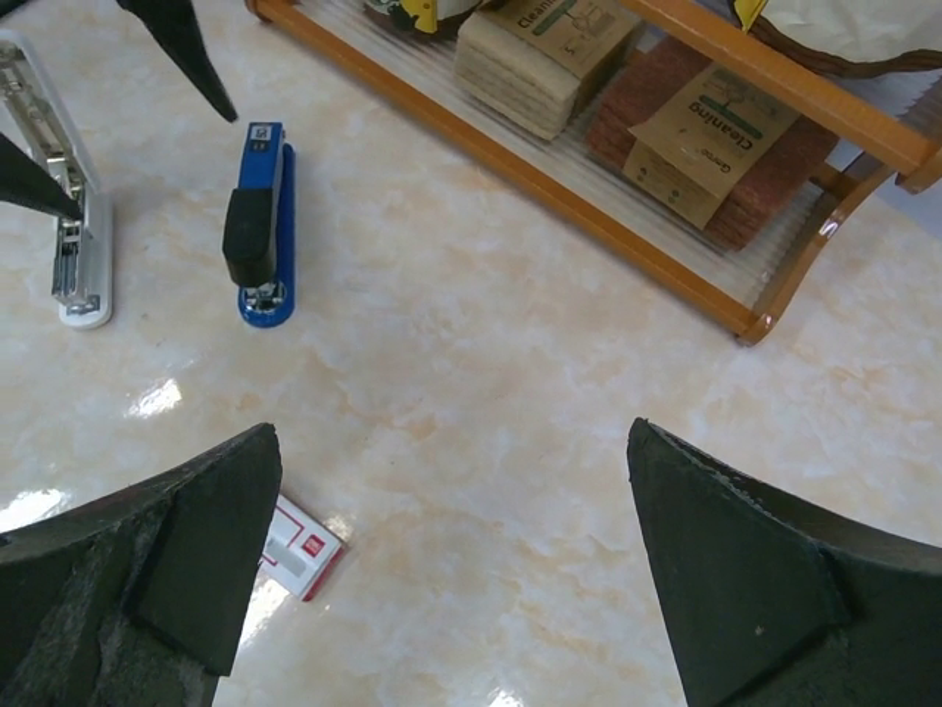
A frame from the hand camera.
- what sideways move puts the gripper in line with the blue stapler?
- About 12.5 centimeters to the left.
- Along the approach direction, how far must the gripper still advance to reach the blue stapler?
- Around 21.2 centimeters forward.
